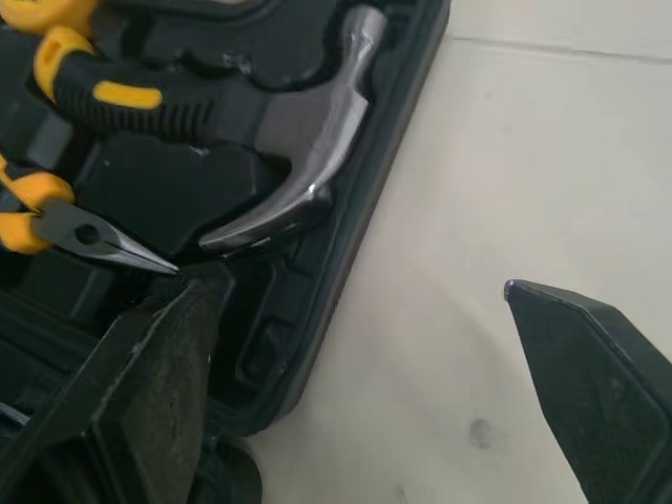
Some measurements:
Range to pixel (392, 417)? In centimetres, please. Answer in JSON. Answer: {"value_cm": 14.0}
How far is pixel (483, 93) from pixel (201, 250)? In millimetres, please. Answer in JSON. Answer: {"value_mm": 133}
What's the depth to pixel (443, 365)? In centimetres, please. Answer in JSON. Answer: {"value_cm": 14.2}
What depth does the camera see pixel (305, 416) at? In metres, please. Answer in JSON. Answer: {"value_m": 0.146}
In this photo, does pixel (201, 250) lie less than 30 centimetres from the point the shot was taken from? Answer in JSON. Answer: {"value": true}
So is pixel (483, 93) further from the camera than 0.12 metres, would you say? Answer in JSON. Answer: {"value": true}
